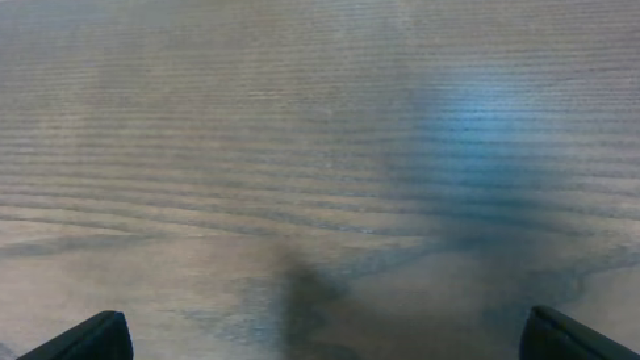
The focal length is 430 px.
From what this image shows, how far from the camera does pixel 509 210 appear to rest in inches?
7.08

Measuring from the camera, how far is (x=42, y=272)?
20.4 centimetres

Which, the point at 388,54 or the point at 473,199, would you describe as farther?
the point at 388,54

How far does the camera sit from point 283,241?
19.0 cm

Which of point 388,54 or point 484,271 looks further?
point 388,54

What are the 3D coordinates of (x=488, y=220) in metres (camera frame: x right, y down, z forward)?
(0.071, 0.017, 0.180)

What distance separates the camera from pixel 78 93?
0.832 ft

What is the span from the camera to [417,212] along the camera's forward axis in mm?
186

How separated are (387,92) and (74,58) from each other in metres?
0.201

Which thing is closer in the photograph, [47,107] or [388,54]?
[388,54]

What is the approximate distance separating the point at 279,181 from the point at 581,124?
140mm

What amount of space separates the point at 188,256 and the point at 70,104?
13.2 cm

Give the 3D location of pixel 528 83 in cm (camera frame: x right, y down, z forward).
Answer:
(10.1, -4.7, 20.5)

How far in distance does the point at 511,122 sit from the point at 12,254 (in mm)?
252

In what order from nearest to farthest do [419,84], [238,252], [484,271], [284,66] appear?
1. [484,271]
2. [238,252]
3. [419,84]
4. [284,66]

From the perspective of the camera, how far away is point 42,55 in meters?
0.275

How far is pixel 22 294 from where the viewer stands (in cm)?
20.0

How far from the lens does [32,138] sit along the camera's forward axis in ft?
0.801

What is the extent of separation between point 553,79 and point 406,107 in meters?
0.071

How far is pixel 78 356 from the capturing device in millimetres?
78

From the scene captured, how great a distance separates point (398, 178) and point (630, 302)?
99 millimetres

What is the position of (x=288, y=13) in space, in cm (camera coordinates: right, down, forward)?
(-1.9, -9.9, 25.4)

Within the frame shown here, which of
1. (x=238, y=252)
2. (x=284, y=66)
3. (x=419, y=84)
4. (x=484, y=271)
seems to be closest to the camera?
(x=484, y=271)
